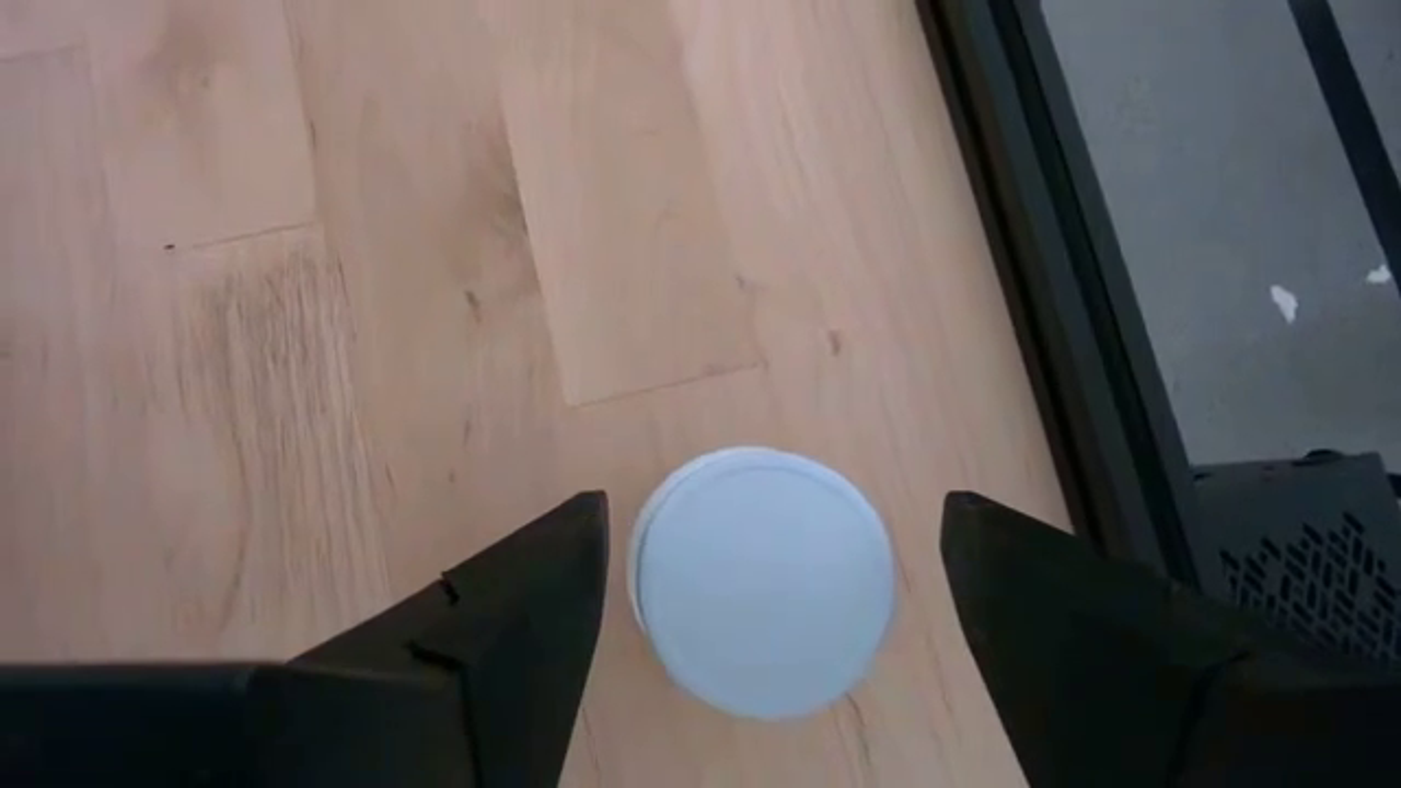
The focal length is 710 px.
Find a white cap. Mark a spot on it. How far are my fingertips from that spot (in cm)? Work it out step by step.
Where the fingertips would meet: at (772, 520), depth ~ 10.9 cm
White cap: at (760, 561), depth ~ 9.5 cm
Ahead = object depth - fingertip depth = 9.5 - 10.9 = -1.4 cm
Right of the fingertips ~ -0.3 cm
Down from the fingertips ~ 0.3 cm
Total distance = sqrt(ahead**2 + right**2 + down**2) = sqrt((-1.4)**2 + (-0.3)**2 + 0.3**2) = 1.5 cm
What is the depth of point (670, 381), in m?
0.171
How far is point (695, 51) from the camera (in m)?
0.183
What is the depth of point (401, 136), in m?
0.174
